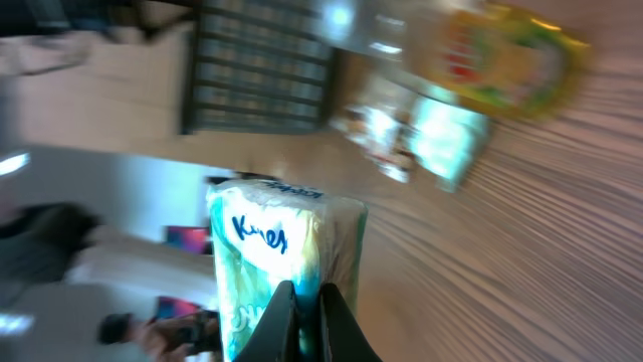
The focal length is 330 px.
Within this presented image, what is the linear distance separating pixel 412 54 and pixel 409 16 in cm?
1.9

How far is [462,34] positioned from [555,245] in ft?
0.479

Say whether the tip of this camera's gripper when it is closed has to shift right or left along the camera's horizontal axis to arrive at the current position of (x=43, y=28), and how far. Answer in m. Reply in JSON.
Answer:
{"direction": "left", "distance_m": 0.259}

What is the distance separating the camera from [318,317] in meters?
0.083

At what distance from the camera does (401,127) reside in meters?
0.354

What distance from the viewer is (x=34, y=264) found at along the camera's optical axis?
371 millimetres

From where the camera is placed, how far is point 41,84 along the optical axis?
82.8 centimetres

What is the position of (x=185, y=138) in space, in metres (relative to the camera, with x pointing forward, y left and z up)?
(0.967, 0.396, 0.123)

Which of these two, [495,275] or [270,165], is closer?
[495,275]

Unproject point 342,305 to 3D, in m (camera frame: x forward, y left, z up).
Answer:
(0.077, -0.006, -0.030)

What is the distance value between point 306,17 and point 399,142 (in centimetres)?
31.0

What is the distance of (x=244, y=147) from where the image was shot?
1.013 metres

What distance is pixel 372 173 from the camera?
18.17 inches

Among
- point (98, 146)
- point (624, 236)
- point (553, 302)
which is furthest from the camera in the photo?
point (98, 146)

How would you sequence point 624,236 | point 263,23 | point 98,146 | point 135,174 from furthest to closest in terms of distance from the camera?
point 135,174 > point 98,146 > point 263,23 > point 624,236

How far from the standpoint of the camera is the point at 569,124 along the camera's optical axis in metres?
0.210

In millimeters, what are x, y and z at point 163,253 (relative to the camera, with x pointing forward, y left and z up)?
(439, 210, -101)

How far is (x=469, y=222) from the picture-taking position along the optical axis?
0.913 feet

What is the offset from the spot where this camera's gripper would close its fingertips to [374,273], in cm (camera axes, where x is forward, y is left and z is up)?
(32.4, -7.2, -8.5)

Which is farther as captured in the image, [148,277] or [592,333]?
[148,277]

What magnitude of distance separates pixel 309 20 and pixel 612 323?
53.2 centimetres

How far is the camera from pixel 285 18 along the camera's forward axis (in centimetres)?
52.7

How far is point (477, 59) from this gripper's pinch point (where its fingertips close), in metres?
0.161

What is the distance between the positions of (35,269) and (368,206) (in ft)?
1.349

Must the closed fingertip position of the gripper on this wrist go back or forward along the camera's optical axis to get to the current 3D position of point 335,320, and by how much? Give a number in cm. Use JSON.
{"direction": "back", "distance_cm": 2.5}

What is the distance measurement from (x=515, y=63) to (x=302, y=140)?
0.680 meters
